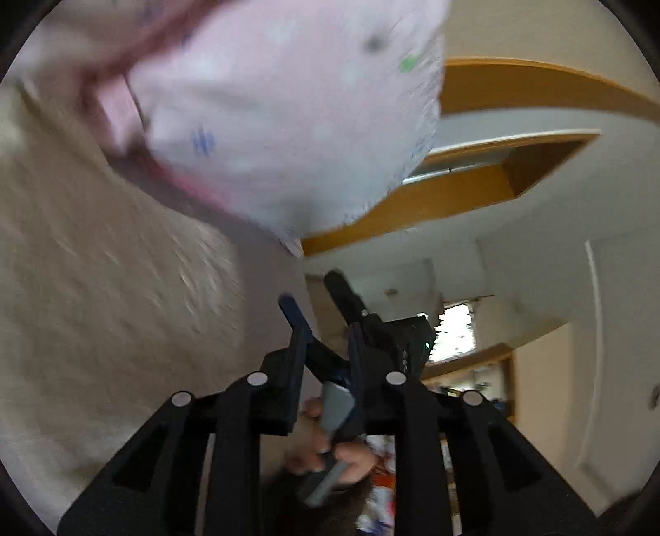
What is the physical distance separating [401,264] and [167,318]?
3.240 meters

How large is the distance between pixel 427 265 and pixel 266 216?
3216 mm

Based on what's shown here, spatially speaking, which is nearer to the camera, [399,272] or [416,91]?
[416,91]

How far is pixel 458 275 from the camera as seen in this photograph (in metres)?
3.127

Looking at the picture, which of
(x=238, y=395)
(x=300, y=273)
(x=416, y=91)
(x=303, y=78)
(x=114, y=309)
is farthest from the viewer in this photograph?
(x=300, y=273)

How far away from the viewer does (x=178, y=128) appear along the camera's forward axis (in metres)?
0.134

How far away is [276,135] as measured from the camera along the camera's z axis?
0.174 metres

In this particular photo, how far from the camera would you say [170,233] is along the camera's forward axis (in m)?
0.192

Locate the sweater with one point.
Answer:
(103, 288)

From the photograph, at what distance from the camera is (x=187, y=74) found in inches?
3.98

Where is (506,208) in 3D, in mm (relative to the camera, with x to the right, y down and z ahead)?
(1779, -631, 2032)

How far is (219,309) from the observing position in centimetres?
23.7

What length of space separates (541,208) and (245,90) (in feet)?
10.044

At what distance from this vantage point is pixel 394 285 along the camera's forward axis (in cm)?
332.8

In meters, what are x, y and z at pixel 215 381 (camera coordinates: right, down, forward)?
(-0.101, 0.098, 0.196)

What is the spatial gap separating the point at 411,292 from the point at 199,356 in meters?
3.350

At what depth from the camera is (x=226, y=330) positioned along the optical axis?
0.785 feet

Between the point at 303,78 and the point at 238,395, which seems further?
the point at 303,78
